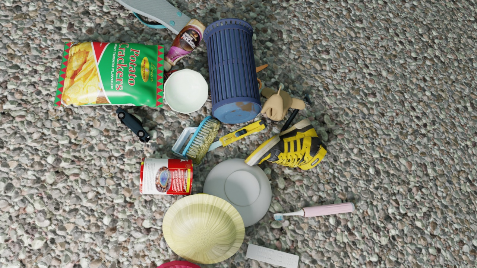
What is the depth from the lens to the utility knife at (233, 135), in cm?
92.6
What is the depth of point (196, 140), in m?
0.85
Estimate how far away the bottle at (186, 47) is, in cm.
94.9
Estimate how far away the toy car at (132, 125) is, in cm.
86.0
